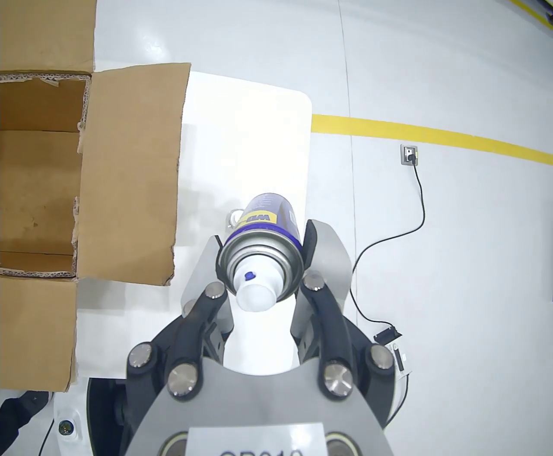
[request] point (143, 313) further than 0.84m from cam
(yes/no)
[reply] no
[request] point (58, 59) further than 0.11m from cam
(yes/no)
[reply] yes
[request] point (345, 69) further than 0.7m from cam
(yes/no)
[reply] yes
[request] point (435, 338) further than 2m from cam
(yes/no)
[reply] no
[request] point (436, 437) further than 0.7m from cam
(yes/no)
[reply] yes
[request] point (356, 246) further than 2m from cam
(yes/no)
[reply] no
